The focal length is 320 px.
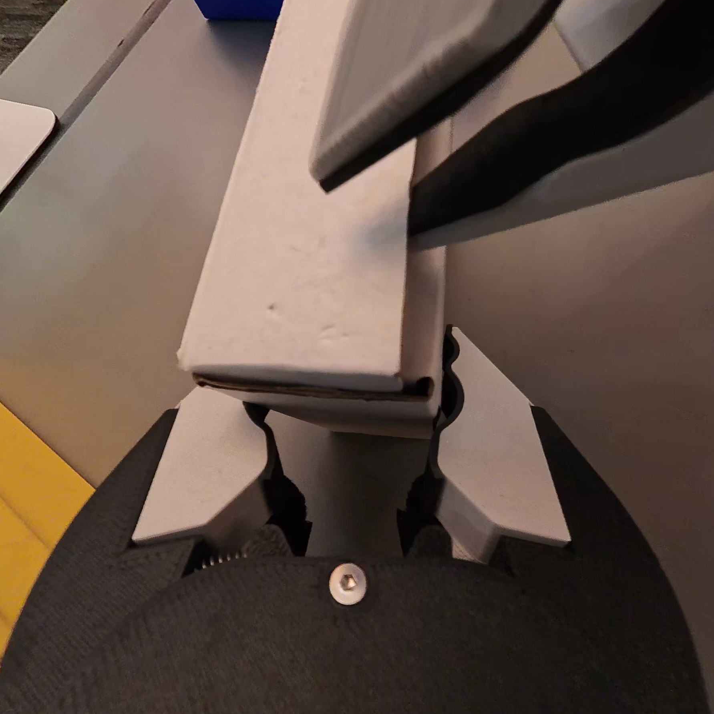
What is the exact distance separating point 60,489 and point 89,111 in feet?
1.147

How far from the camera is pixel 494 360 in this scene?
15.9cm

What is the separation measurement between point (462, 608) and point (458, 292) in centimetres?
15.1

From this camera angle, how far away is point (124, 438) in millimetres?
190

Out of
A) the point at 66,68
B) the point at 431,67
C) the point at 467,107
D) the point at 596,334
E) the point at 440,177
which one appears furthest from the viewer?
the point at 66,68

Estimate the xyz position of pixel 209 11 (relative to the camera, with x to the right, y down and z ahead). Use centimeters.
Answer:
(-13.6, -32.0, 30.3)

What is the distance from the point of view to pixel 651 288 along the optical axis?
0.501 ft

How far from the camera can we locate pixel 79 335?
223mm

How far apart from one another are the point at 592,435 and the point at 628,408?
2.0 cm

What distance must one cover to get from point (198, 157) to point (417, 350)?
0.283 meters

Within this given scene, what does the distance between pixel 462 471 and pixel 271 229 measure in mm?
68

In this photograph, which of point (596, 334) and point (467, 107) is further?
point (467, 107)

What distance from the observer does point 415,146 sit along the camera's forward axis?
0.067 metres

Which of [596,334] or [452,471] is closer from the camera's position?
[452,471]

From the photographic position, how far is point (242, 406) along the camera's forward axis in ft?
0.299

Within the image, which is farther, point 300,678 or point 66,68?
point 66,68

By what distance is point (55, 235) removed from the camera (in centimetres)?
26.3

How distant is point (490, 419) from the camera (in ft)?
0.279

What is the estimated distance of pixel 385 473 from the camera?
6.04 inches

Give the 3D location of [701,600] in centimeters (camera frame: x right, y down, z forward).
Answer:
(12.6, 8.9, 11.6)

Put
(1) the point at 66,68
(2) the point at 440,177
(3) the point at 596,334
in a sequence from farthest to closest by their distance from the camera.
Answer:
(1) the point at 66,68
(3) the point at 596,334
(2) the point at 440,177

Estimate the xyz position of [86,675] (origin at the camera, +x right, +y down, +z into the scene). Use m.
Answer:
(-0.035, 0.041, 0.042)

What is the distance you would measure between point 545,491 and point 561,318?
0.119 metres
